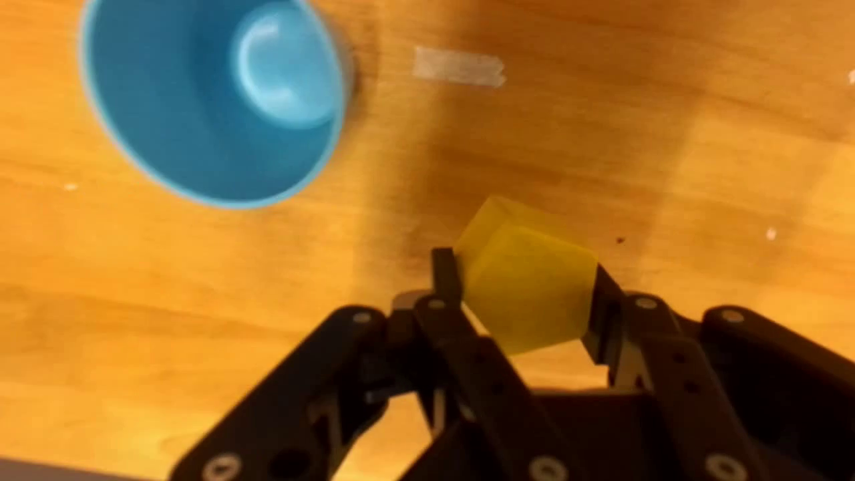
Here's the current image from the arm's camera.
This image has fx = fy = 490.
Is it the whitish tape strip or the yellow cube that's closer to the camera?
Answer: The yellow cube.
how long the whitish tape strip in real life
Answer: Approx. 4.1cm.
